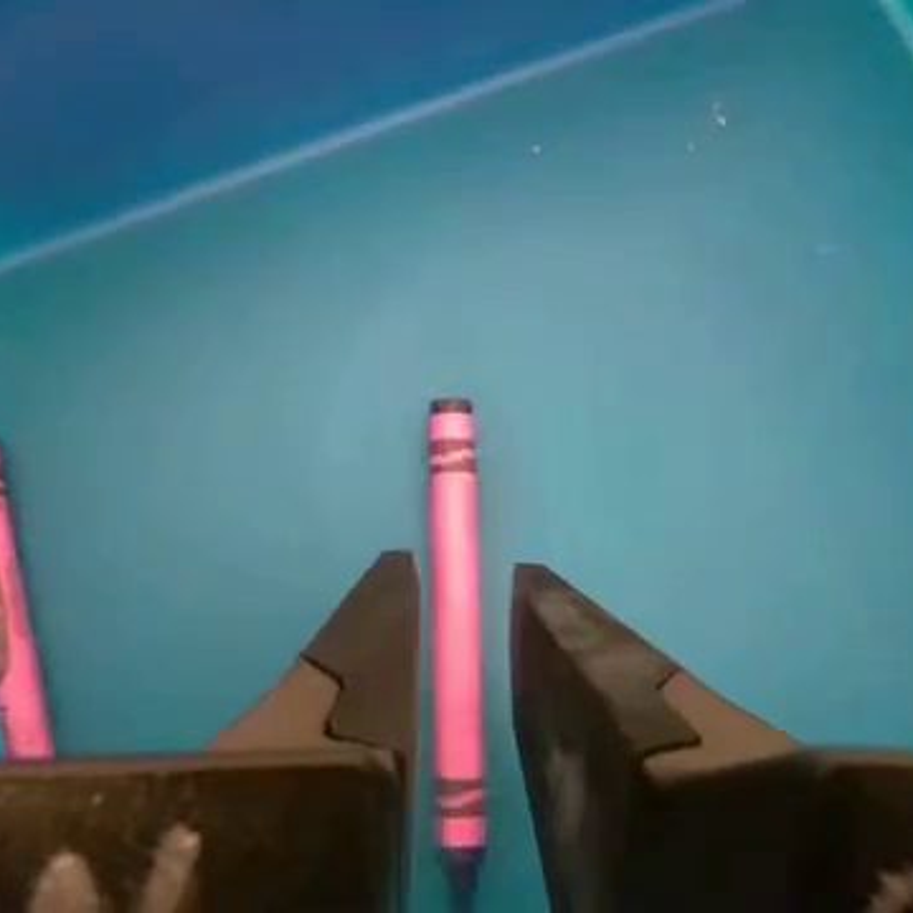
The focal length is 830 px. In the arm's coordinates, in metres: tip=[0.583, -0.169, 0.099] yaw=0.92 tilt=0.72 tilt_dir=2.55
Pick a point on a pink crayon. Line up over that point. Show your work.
Pink crayon: pixel (452, 546)
Going straight down, the gripper lands at: (458, 649)
Offset right in the image ≈ -0.001 m
Offset up in the image ≈ 0.019 m
Image right, in the arm's axes = (cos(yaw), sin(yaw)) = (cos(0.92), sin(0.92)) = (0.606, 0.796)
Image up, in the arm's axes = (-sin(yaw), cos(yaw)) = (-0.796, 0.606)
Move = offset right · image right + offset up · image up = -0.001 · (0.606, 0.796) + 0.019 · (-0.796, 0.606) = (-0.016, 0.011) m
Target = tip + move = (0.583, -0.169) + (-0.016, 0.011) = (0.567, -0.158) m
Distance to move = √((-0.016)² + 0.011²) = 0.019 m
Already lined up (within 0.02 m)? 0.019 < 0.02, so yes
